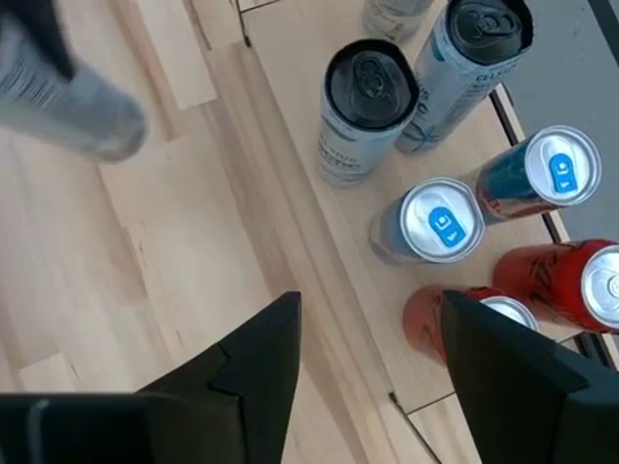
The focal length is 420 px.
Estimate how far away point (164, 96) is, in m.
0.426
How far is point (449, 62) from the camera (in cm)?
25.5
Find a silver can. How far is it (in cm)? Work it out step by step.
Position in the image: (430, 227)
Edges: (425, 182), (427, 262)
Size in pixels = √((427 − 425)² + (262 − 182)²) = 80 px
Real size ≈ 4.9 cm
Distance = focal length × real size / size in pixels = 420 × 4.9 / 80 = 25.7 cm
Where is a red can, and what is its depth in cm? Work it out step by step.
Position in the image: (584, 282)
Edges: (575, 242), (575, 325)
Size in pixels = 325 − 242 = 83 px
Real size ≈ 5.7 cm
Distance = focal length × real size / size in pixels = 420 × 5.7 / 83 = 28.8 cm
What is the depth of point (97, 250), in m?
0.406
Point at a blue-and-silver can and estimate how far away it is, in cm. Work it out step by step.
Position in the image: (538, 179)
Edges: (519, 143), (553, 209)
Size in pixels = √((553 − 519)² + (209 − 143)²) = 74 px
Real size ≈ 4.9 cm
Distance = focal length × real size / size in pixels = 420 × 4.9 / 74 = 27.8 cm
